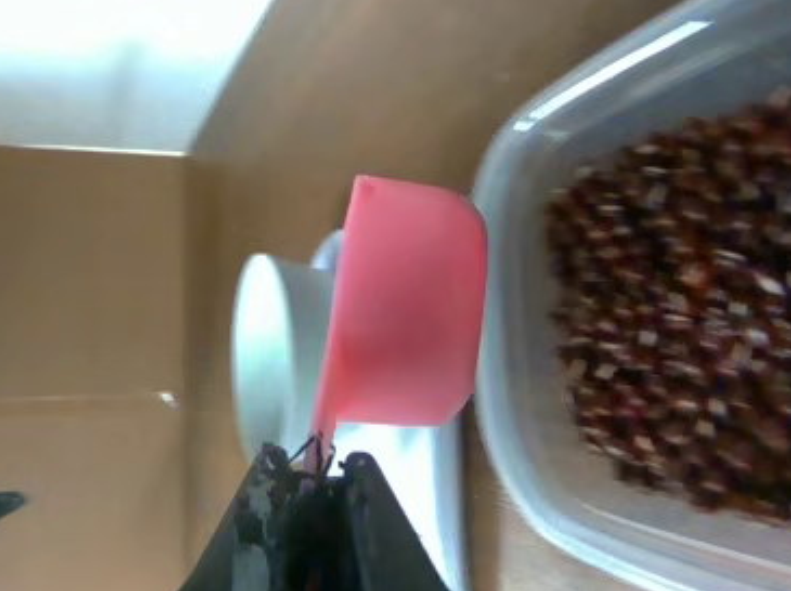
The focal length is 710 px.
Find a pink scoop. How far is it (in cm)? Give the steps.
Position in the image: (410, 273)
Opposite edges: (390, 423), (427, 186)
Span in the image = √((427 - 390)² + (423 - 186)²) = 240 px
Actual span ≈ 4.0 cm
Distance from the camera = focal length × actual span / span in the image = 710 × 4.0 / 240 = 11.8 cm
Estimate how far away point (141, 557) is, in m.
1.10
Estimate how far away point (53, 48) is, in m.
0.84
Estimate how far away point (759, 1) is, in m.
0.13
